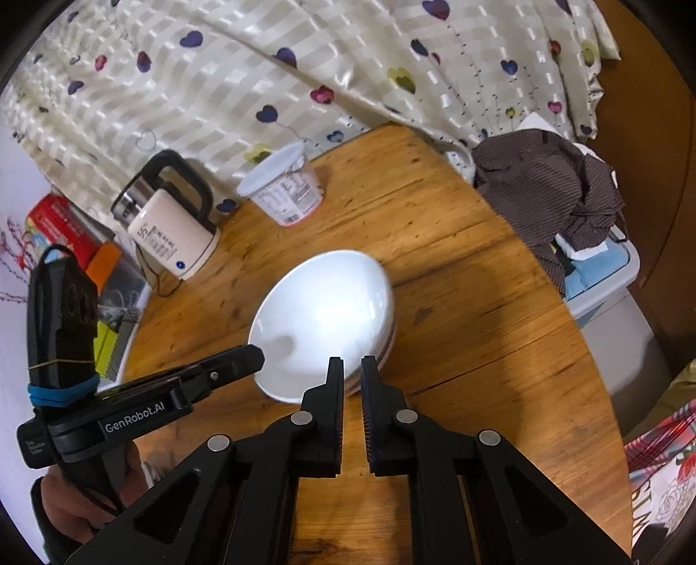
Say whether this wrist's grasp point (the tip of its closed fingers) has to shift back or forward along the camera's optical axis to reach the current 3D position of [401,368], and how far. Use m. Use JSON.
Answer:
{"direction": "forward", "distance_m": 0.059}

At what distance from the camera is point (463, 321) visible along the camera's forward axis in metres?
0.184

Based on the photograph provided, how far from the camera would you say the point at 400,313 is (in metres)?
0.215

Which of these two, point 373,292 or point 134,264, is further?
point 134,264

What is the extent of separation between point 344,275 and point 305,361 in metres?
0.064

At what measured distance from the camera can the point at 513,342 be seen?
0.155m

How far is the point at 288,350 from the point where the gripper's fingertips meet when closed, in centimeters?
6.8

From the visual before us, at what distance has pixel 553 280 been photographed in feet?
1.371

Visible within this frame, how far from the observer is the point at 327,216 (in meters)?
0.352

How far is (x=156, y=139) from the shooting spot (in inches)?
15.15

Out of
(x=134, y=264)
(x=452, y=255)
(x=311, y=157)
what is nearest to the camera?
(x=452, y=255)

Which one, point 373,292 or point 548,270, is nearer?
point 373,292

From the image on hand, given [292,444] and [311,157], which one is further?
[311,157]

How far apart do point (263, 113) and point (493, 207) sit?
538 mm

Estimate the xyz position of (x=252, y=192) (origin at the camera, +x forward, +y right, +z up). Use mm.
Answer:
(326, -127, 139)

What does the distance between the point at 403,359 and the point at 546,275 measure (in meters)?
0.131

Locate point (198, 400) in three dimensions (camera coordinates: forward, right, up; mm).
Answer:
(118, -79, -56)

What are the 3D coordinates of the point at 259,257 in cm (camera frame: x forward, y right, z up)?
(38.1, -13.0, 5.5)

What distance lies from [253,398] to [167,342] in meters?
0.285

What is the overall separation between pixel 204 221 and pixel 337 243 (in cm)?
34.8

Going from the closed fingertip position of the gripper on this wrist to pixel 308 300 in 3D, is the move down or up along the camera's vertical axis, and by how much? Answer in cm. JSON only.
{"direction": "up", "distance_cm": 3.2}

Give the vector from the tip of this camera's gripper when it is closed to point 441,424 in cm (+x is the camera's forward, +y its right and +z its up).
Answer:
(2.2, 6.0, -4.7)

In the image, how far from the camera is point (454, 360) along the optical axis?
17.1 centimetres

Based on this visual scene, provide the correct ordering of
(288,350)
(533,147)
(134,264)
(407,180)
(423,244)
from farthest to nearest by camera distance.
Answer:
(134,264)
(533,147)
(407,180)
(423,244)
(288,350)

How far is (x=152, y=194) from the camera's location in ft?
1.294

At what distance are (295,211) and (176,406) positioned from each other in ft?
1.025

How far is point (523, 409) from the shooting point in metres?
0.129
